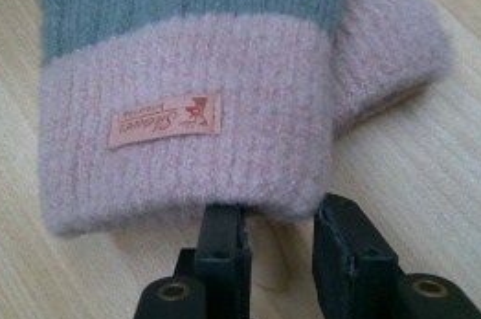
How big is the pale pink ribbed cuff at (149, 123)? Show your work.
Physical span ≈ 8.3 cm
Endpoints: (41, 131), (330, 110)
Span in pixels = √((330 - 41)² + (131 - 110)²) = 290 px
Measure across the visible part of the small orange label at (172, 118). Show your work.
Physical span ≈ 3.0 cm
Endpoints: (112, 127), (221, 112)
Span in pixels = √((221 - 112)² + (127 - 112)²) = 110 px
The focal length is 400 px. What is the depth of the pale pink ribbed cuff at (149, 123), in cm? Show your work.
Depth = focal length · physical span / span in pixels = 400 · 8.3 / 290 = 11.4 cm
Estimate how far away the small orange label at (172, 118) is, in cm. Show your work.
Depth = focal length · physical span / span in pixels = 400 · 3.0 / 110 = 10.9 cm
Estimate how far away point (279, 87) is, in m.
0.11
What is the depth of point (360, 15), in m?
0.11
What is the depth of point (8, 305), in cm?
13.0
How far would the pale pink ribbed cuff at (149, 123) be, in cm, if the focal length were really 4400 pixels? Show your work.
Depth = focal length · physical span / span in pixels = 4400 · 8.3 / 290 = 125.9 cm
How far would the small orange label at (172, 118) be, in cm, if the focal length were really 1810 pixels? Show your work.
Depth = focal length · physical span / span in pixels = 1810 · 3.0 / 110 = 49.4 cm
